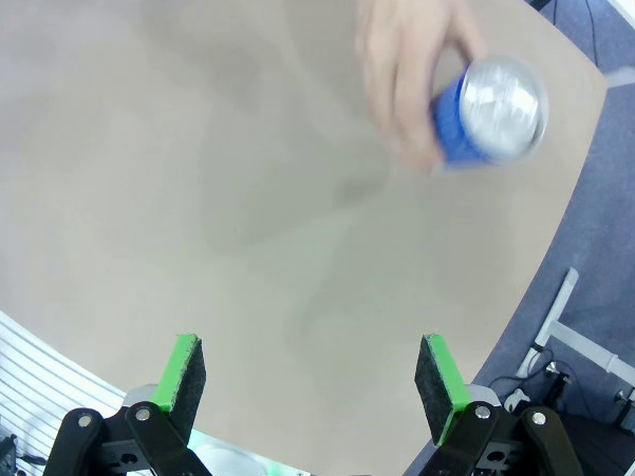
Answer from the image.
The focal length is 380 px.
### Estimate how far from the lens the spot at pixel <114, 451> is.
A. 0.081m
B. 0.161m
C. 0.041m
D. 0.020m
A. 0.081m

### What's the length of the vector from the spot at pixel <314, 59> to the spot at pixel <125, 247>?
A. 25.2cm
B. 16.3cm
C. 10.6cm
A. 25.2cm

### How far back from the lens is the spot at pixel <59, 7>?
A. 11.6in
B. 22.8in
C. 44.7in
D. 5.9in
A. 11.6in

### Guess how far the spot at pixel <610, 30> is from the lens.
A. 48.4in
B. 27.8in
A. 48.4in

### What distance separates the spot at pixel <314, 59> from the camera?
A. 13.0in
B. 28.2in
A. 13.0in

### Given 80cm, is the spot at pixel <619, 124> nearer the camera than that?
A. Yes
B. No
B. No

